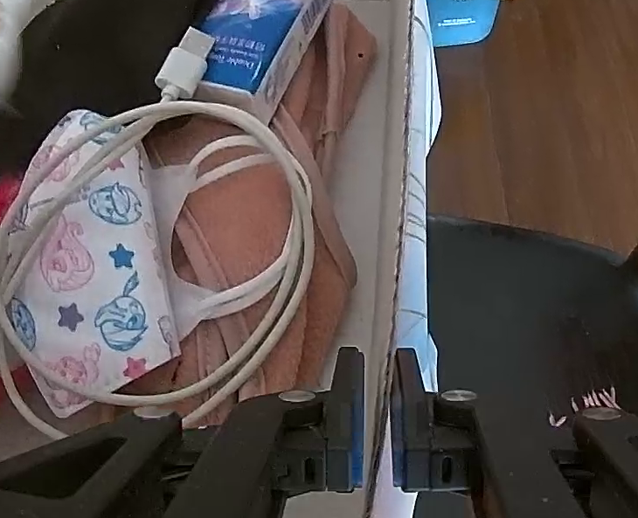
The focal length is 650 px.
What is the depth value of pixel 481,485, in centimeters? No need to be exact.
8cm

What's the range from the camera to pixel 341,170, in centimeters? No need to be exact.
27cm

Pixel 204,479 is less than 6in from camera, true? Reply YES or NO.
YES

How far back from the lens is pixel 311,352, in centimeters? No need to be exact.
23cm

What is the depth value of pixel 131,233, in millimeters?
214mm

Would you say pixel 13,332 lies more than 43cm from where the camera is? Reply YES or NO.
NO

